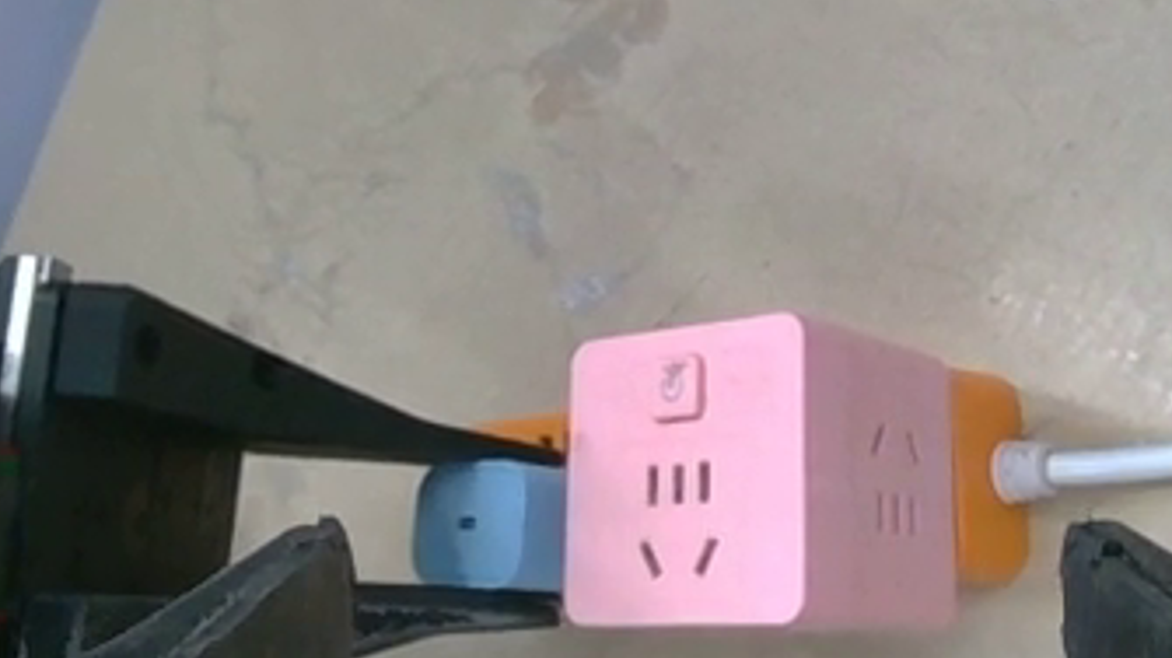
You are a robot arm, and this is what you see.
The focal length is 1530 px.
**Question:** If the blue block located at column 488, row 519 drifted to the left in the image and the pink cube socket didn't move, would the two get closer horizontally?
**Answer:** No

**Question:** If things can only be pushed leftward in the camera's view, which of the pink cube socket or the blue block located at column 488, row 519 should be pushed to widen the gap between them?
**Answer:** The blue block

